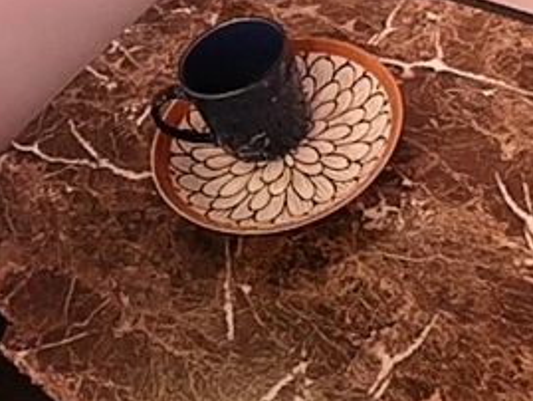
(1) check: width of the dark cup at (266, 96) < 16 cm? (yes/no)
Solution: yes
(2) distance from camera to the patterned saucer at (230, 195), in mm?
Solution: 536
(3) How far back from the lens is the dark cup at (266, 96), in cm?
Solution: 48.5
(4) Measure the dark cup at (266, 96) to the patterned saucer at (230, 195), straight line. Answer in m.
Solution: 0.089
